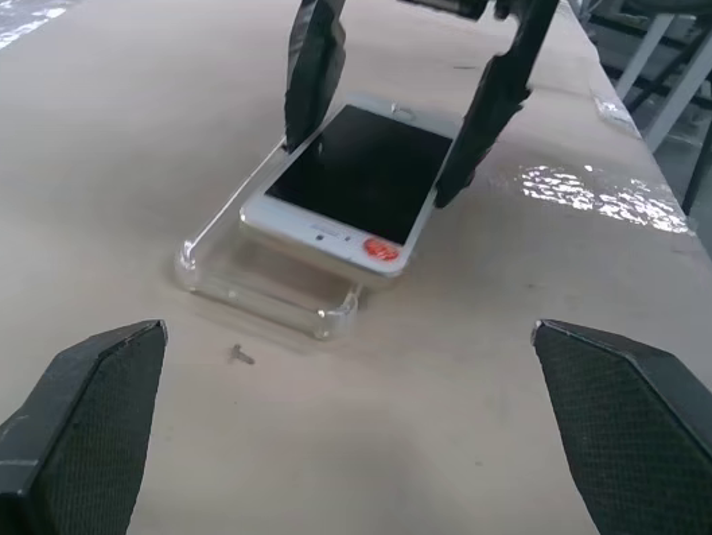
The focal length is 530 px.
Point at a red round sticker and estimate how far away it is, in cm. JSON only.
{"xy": [378, 248], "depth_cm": 16.4}
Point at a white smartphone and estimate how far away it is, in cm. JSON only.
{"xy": [351, 194], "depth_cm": 18.3}
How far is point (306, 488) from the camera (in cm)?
12.4
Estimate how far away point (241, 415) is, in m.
0.14
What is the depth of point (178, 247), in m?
0.18
